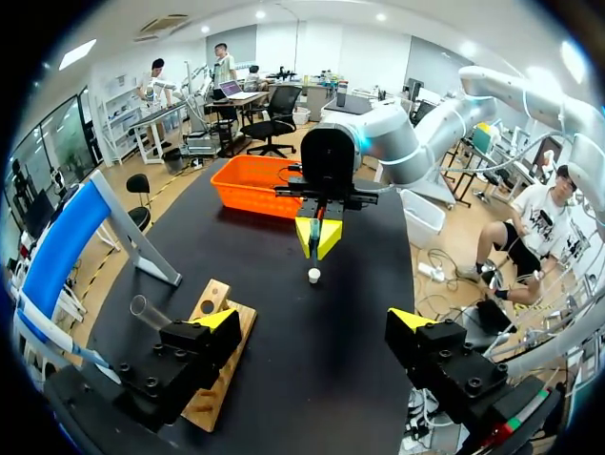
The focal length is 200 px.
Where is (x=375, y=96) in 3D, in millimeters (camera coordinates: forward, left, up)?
(2670, -1169, 2174)

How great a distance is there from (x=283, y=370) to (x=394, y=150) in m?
0.428

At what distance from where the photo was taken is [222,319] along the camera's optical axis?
0.088 metres

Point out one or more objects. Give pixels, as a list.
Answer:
- clear test tube (148, 308)
- rack (209, 404)

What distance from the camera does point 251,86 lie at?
3.625 metres

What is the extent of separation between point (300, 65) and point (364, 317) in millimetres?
5346

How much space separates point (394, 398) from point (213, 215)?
57.5 centimetres

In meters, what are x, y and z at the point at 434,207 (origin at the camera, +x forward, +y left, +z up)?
(1.374, -1.059, 0.175)

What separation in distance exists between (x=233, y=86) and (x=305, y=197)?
268.5 cm

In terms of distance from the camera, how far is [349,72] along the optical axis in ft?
11.977

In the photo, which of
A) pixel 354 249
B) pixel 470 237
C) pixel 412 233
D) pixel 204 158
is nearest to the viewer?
pixel 354 249

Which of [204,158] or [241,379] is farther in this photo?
[204,158]

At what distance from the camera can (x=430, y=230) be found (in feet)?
4.098

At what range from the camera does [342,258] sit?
0.423 m

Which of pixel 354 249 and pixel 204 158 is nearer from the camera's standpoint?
pixel 354 249

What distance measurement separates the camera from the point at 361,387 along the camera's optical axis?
24.0 centimetres

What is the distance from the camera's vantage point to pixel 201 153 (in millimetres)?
2287

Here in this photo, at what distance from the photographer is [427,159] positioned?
1.116ft
